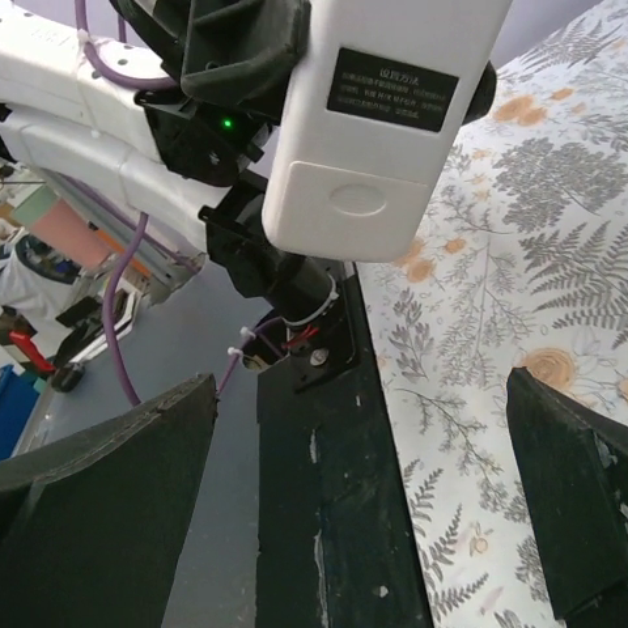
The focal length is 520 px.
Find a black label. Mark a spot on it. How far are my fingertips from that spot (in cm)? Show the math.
Where the fingertips would meet: pixel (360, 386), depth ≈ 14.9 cm
Black label: pixel (374, 88), depth ≈ 14.5 cm
Forward = object depth - fingertip depth = 14.5 - 14.9 = -0.4 cm
Right of the fingertips ≈ 0.4 cm
Down from the fingertips ≈ -8.5 cm
Straight-line distance = √(forward² + right² + down²) = √((-0.4)² + 0.4² + (-8.5)²) = 8.5 cm
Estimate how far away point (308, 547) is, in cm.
35.0
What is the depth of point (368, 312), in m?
0.482
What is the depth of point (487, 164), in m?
0.533
